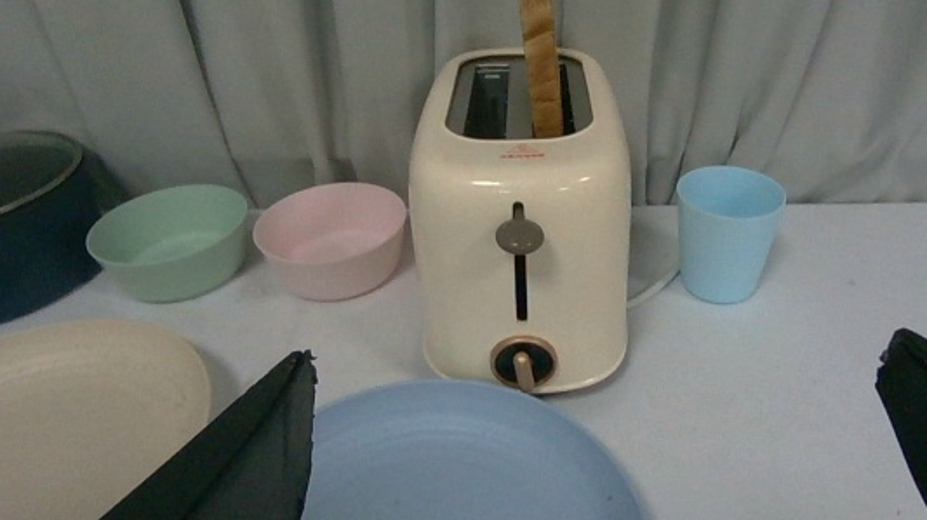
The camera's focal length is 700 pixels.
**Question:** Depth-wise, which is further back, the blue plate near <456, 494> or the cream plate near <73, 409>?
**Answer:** The cream plate

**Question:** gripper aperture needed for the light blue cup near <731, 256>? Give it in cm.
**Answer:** 6.6cm

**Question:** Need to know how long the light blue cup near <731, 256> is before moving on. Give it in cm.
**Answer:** 10.1cm

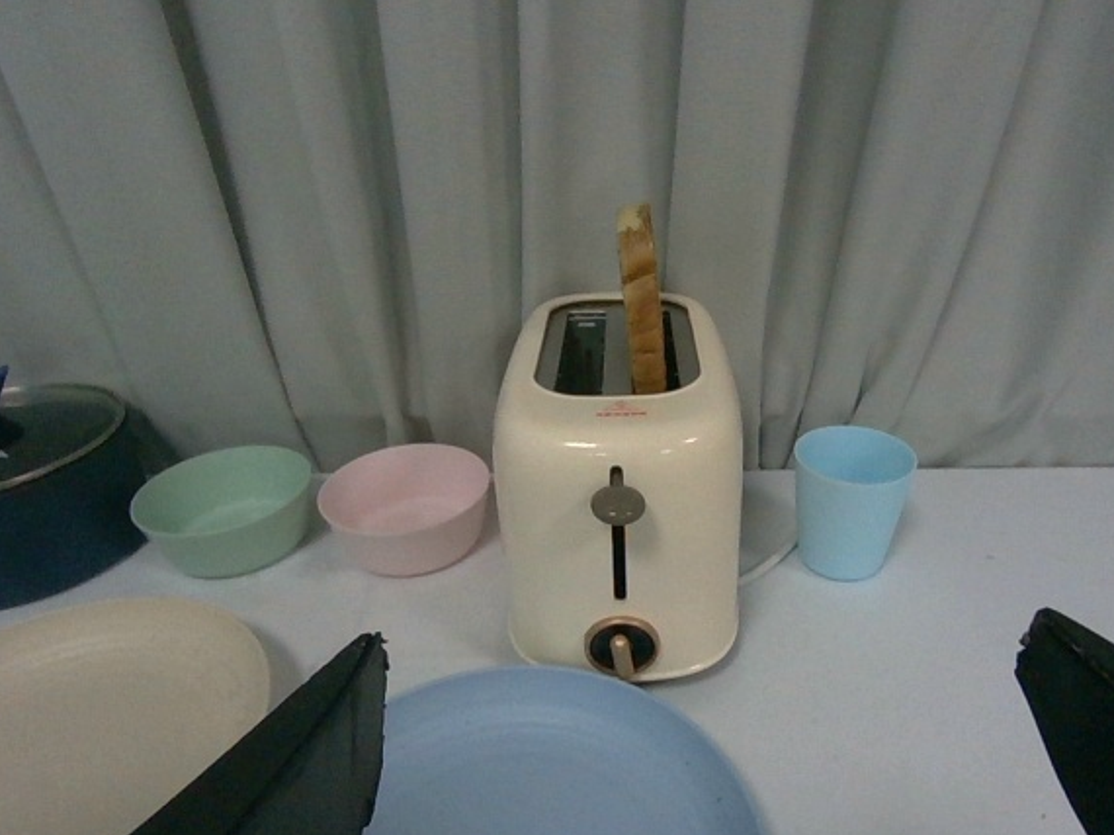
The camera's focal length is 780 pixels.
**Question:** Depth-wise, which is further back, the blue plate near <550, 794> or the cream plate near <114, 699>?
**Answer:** The cream plate

